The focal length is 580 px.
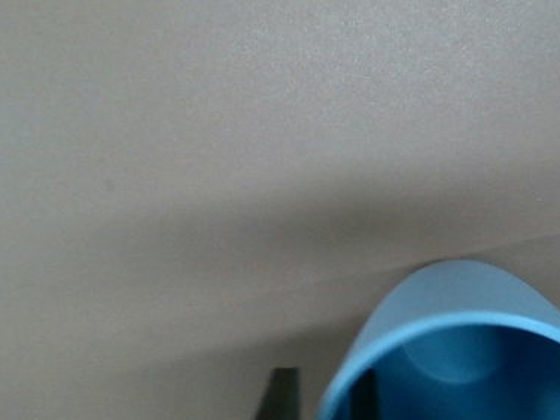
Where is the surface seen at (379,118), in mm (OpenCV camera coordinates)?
(36, -33, 205)

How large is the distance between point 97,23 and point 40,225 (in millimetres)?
80

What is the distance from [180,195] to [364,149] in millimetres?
71

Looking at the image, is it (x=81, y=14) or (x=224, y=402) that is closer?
(x=81, y=14)

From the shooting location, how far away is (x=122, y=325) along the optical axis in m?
0.239

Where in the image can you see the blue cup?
[519, 335]

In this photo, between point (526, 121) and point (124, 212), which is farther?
point (124, 212)

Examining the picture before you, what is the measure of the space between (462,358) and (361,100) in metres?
0.102

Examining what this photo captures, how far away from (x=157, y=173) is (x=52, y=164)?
0.132 feet

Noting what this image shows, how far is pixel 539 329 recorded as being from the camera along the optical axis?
4.92 inches

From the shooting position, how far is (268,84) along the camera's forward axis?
0.688 feet

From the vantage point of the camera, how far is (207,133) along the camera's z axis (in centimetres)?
21.7

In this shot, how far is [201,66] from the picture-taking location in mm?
212

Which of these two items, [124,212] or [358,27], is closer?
[358,27]

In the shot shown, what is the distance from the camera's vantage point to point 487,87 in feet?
0.643

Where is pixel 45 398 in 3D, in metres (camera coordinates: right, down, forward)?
(-0.094, 0.076, 0.251)

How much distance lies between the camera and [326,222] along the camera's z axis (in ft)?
0.711

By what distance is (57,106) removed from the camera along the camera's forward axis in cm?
22.5
